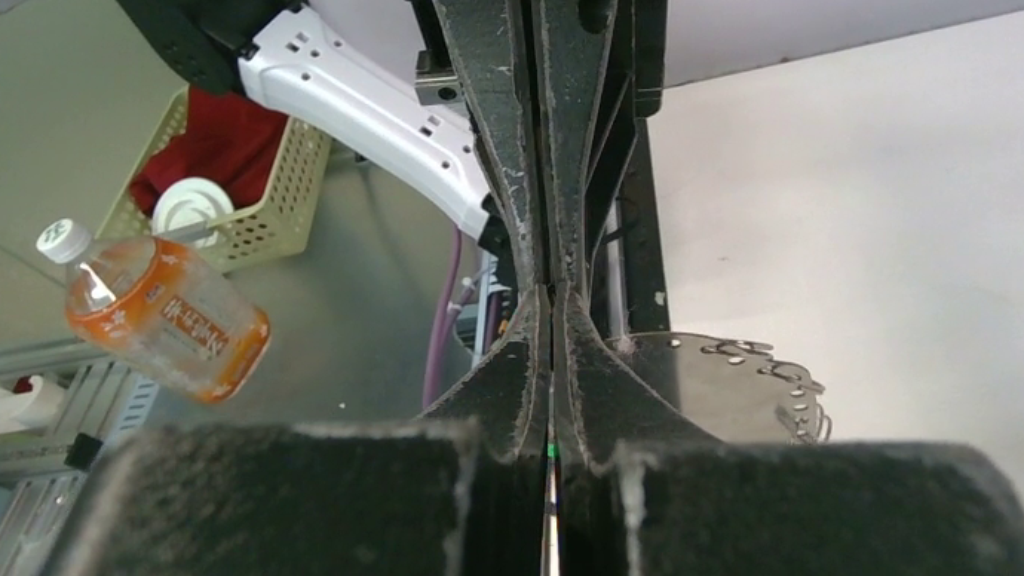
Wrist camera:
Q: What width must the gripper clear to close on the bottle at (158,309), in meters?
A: 0.096 m
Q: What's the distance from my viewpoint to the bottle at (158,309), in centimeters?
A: 50.3 cm
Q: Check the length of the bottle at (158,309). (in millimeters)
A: 195 mm
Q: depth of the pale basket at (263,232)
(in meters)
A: 0.653 m
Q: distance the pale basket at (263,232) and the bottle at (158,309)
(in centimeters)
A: 16.3 cm
